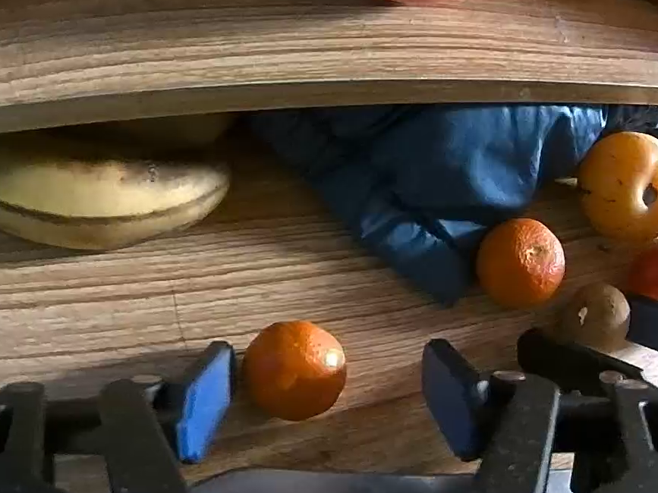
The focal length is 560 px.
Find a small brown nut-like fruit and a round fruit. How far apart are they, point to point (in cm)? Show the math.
Small brown nut-like fruit: pixel (596, 315), depth ≈ 18.4 cm
Round fruit: pixel (292, 360), depth ≈ 14.8 cm
Offset in the image plane ≈ 10.6 cm
Depth offset = 18.4 − 14.8 = 3.6 cm
Distance = √(offset in the image plane² + depth offset²) = √(10.6² + 3.6²) = 11.2 cm
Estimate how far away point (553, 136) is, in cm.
18.5
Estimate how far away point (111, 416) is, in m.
0.083
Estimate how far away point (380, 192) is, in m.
0.185
